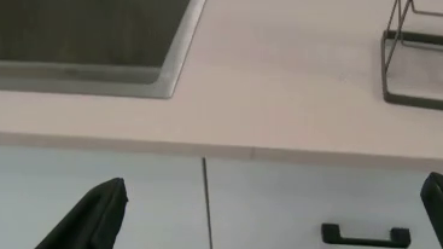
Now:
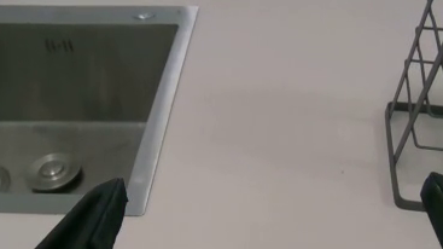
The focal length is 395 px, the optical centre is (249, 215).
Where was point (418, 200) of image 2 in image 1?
[403, 96]
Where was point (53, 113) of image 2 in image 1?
[83, 57]
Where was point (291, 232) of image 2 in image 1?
[294, 112]
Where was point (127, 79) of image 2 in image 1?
[152, 26]
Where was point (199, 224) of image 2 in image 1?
[217, 104]
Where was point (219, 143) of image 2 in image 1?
[235, 54]
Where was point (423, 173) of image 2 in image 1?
[409, 80]
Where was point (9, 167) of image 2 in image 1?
hidden
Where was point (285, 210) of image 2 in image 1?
[290, 99]
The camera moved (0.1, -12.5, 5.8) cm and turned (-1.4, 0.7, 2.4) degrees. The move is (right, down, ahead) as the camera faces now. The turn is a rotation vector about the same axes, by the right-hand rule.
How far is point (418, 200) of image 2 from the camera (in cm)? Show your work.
Match in image 1: (403, 96)
Lens distortion: small
Without the rotation = (403, 96) rotated by (1.4, -0.7, -2.4) degrees = (393, 80)
Parallax in y = 80 - 200 = -120 px
Pixels from centre = 80 - 215 = -135 px
Depth = (focal length * move down - pixels from centre * move ahead) / parallax = (395 * (-12.5) - (-135) * 5.8) / (-120) = (-4937.5 - (-783)) / (-120) = -4154.5 / (-120) = 34.6 cm
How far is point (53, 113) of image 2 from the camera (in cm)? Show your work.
Match in image 1: (83, 57)
Lens distortion: small
Without the rotation = (83, 57) rotated by (1.4, -0.7, -2.4) degrees = (69, 52)
Parallax in y = 52 - 113 = -61 px
Pixels from centre = 52 - 215 = -163 px
Depth = (focal length * move down - pixels from centre * move ahead) / parallax = (395 * (-12.5) - (-163) * 5.8) / (-61) = (-4937.5 - (-945.4)) / (-61) = -3992.1 / (-61) = 65.4 cm
